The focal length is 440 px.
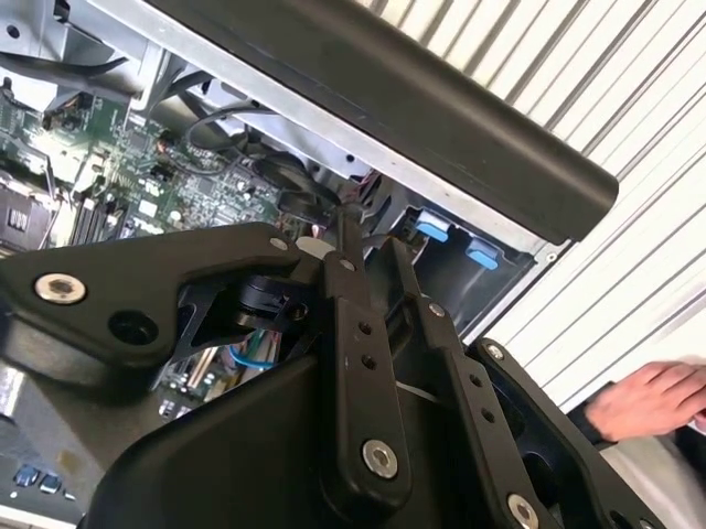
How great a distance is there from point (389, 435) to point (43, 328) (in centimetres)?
5.7

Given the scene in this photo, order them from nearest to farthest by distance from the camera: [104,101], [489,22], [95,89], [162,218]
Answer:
1. [95,89]
2. [489,22]
3. [104,101]
4. [162,218]

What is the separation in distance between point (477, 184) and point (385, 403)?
13.3 centimetres

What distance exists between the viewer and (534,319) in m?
0.431

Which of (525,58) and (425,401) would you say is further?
(525,58)

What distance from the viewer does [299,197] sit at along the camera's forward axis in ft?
1.119

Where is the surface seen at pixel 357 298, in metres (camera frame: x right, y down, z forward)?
(0.002, 0.009, 0.115)

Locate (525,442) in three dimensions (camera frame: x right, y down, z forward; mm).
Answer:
(44, 45, 108)

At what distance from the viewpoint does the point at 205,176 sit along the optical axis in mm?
352

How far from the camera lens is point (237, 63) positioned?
16.8 cm

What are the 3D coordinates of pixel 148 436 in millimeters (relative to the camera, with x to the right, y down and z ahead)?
(-31, 26, 65)

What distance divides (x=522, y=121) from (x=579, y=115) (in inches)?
7.27

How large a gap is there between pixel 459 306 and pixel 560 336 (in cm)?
23.1

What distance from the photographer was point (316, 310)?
0.115 meters

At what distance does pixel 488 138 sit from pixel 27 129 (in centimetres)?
35.0

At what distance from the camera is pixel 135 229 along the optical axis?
38.1 centimetres

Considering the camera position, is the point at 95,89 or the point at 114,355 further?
the point at 95,89

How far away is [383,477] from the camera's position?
67mm

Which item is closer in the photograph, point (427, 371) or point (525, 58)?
point (427, 371)

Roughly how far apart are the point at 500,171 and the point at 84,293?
164 mm

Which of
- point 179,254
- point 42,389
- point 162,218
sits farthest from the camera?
point 162,218

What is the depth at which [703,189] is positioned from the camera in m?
0.350

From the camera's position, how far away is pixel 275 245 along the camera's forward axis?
0.391ft
